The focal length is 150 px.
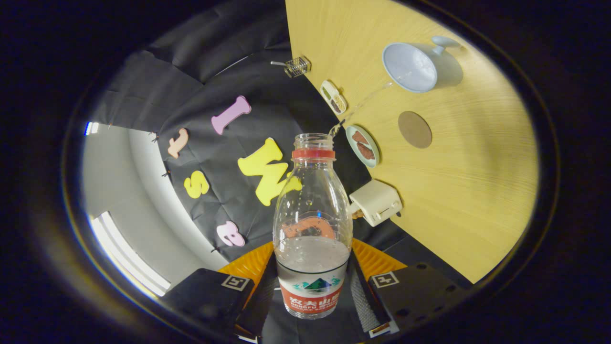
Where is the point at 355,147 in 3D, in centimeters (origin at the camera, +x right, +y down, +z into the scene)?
(20.1, -13.6, 65.4)

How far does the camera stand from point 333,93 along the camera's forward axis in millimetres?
484

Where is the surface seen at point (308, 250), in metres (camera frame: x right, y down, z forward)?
(-0.001, 0.054, 0.085)

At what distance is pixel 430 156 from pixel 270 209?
82.8 cm

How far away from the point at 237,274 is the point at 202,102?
117.7 cm

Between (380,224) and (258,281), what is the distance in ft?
3.303

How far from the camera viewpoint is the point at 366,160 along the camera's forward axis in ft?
2.074

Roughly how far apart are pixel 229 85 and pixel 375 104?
945 millimetres

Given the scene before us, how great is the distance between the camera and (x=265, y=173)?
0.841m

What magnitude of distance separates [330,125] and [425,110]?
2.124ft

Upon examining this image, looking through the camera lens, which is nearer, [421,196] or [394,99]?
[394,99]

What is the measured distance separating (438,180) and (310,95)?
0.809m

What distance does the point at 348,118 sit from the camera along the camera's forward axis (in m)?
0.556

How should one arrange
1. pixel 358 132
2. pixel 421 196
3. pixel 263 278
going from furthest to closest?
pixel 358 132 → pixel 421 196 → pixel 263 278

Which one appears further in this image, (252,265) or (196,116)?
(196,116)

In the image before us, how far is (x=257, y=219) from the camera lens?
86.0 centimetres

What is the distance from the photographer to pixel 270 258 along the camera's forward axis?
0.309ft

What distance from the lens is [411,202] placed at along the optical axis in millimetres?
477

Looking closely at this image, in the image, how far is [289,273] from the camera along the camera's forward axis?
84 mm

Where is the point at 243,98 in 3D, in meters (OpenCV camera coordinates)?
(-0.408, -0.532, 0.764)

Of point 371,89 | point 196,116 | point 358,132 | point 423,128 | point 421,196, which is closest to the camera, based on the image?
point 423,128

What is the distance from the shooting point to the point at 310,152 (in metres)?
0.096
